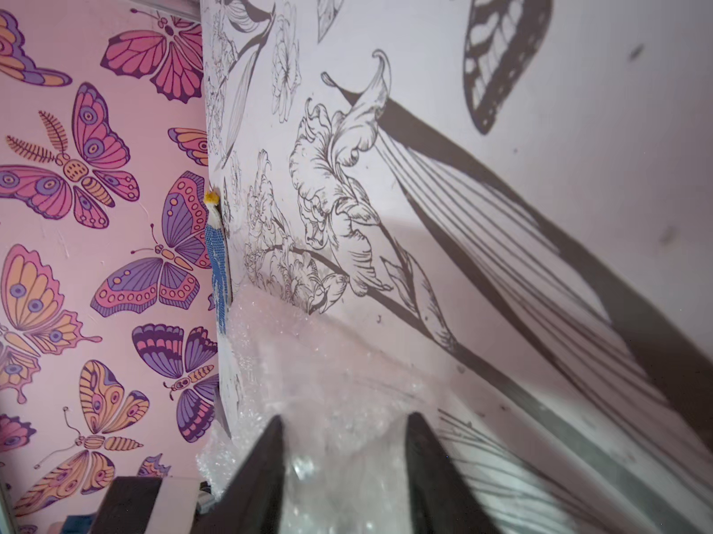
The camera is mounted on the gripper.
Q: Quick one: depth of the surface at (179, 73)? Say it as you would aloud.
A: fifty-one centimetres
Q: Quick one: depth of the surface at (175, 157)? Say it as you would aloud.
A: fifty-four centimetres
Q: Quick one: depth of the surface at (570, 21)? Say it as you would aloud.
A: seven centimetres
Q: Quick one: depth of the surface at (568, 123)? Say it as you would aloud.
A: seven centimetres
